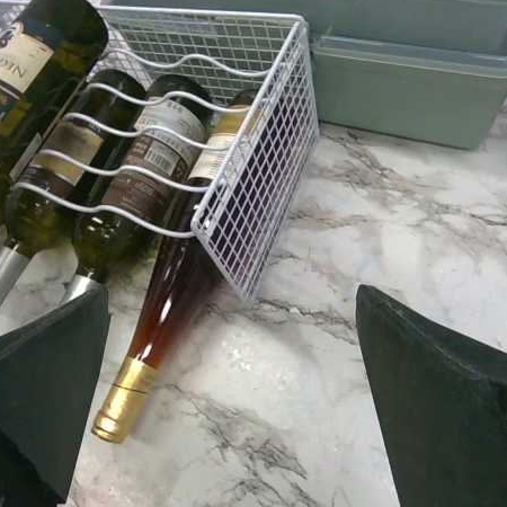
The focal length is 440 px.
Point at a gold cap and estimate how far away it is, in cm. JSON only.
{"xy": [115, 419], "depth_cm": 33.5}
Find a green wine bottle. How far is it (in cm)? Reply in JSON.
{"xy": [39, 224], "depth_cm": 42.4}
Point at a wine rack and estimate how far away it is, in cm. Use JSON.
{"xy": [233, 51], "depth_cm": 40.0}
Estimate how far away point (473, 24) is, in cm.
32.4
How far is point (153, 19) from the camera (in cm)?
39.9
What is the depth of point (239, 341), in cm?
38.6
